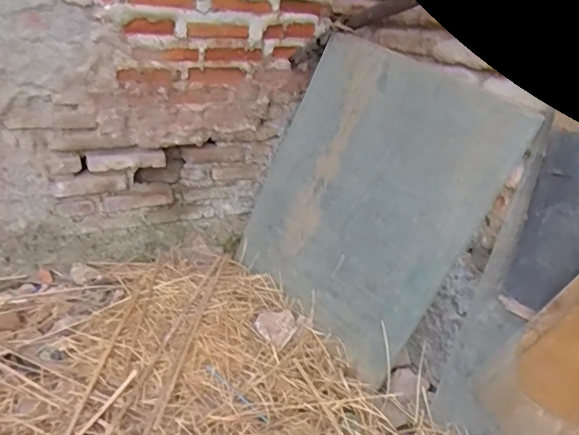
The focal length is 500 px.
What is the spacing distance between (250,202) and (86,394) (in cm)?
80.1

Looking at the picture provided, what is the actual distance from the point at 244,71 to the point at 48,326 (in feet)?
2.90

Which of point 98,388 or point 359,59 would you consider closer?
point 98,388

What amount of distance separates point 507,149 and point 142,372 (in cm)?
93.1

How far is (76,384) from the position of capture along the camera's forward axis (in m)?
1.10

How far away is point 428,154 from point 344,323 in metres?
0.46

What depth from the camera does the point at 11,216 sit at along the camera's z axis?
134.6 cm

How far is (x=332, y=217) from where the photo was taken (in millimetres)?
1352

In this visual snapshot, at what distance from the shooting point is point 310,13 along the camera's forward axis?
1.50m

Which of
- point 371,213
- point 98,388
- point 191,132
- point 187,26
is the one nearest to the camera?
point 98,388

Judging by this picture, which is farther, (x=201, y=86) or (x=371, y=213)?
(x=201, y=86)

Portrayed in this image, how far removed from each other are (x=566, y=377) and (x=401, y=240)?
420 millimetres

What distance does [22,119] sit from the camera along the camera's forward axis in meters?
1.28

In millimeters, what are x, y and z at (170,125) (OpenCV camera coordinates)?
(-352, -271, 1481)

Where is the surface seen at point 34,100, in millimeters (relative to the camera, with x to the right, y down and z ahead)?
(-649, -296, 1272)

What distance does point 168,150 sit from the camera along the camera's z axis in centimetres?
155.9

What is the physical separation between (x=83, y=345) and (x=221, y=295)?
0.38 metres

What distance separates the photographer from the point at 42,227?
1.41 meters

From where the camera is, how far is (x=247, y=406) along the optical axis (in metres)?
1.10

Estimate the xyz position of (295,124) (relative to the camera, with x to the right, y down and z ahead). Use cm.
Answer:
(1.7, -27.7, 149.2)

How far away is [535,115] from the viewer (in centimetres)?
97.8

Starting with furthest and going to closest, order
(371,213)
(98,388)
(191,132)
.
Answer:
(191,132) > (371,213) > (98,388)

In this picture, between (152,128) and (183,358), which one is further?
(152,128)
